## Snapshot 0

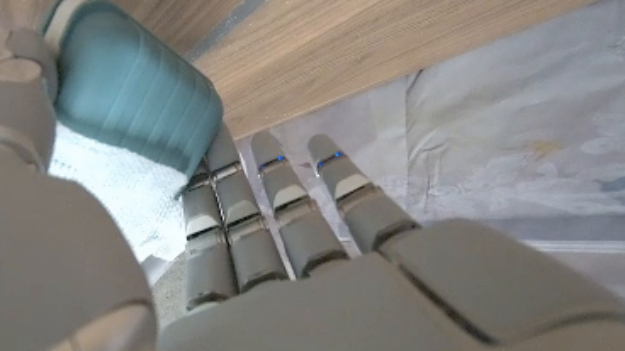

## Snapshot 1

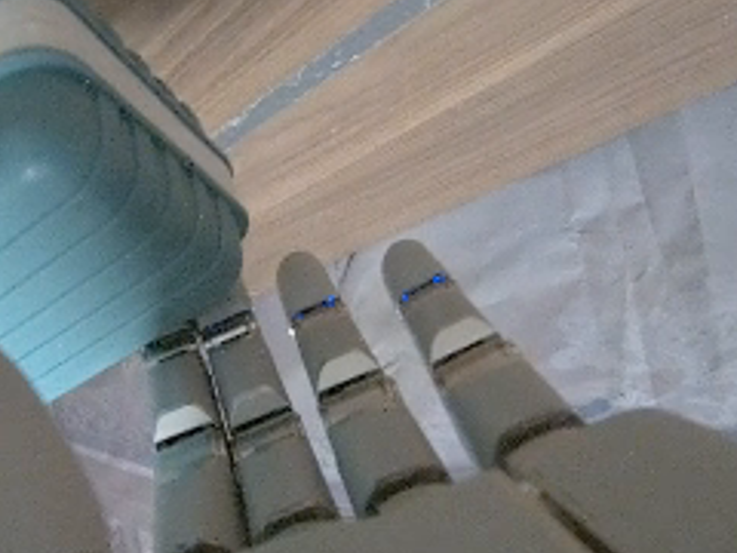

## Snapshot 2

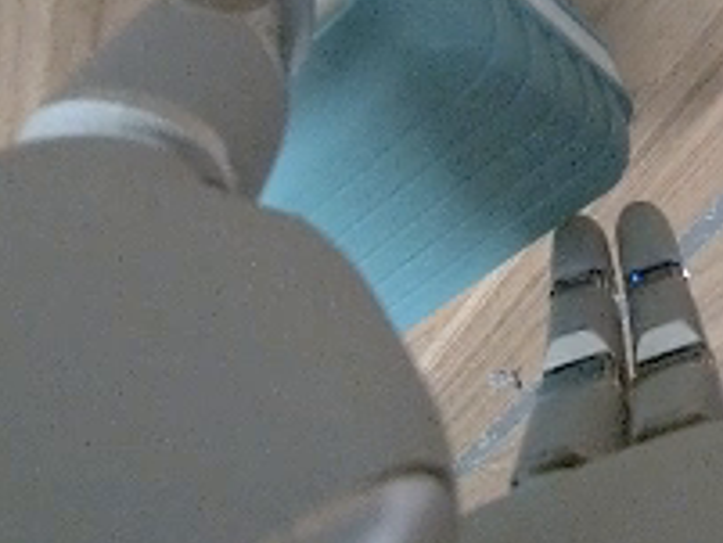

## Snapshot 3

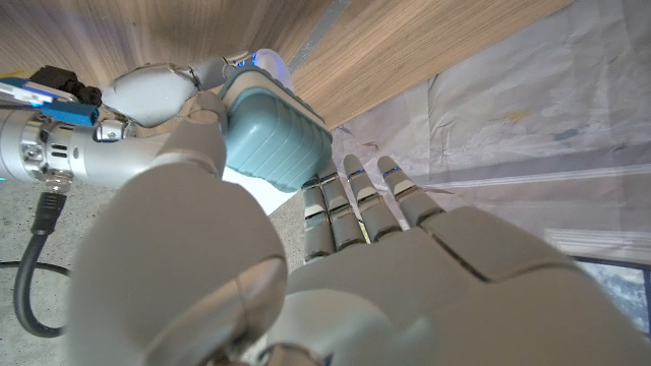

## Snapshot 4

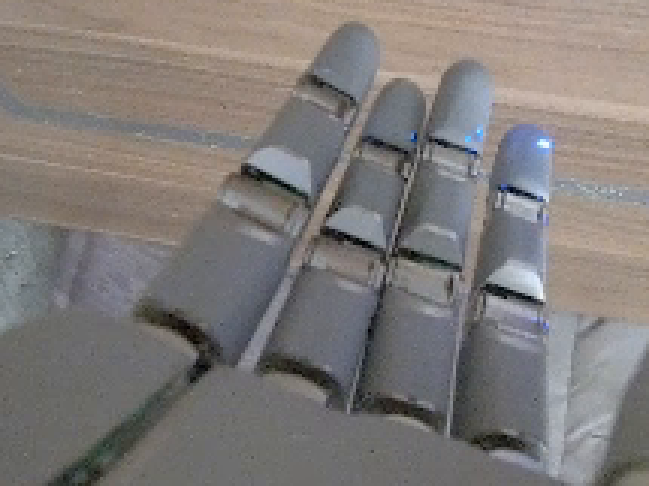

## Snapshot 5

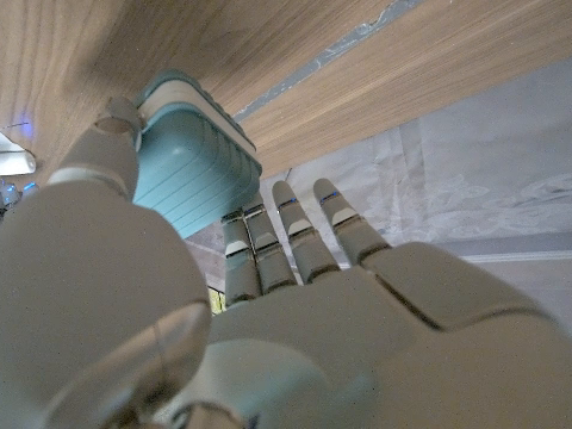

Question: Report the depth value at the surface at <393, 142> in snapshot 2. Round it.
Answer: Roughly 0.14 meters from the viewpoint.

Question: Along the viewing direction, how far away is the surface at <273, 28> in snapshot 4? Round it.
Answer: 0.28 meters or so.

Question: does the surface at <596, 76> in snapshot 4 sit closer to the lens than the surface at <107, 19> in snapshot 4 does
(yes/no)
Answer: yes

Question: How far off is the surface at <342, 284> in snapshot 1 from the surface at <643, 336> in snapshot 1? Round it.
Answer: 0.24 meters

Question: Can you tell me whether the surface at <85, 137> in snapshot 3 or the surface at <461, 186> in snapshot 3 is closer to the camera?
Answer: The surface at <85, 137> in snapshot 3, by the look of it.

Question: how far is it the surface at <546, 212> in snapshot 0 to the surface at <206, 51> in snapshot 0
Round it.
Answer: 0.36 meters

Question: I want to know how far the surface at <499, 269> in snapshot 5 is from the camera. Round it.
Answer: Close to 0.39 meters.

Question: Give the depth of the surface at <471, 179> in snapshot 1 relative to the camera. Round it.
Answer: About 0.50 meters from the camera.

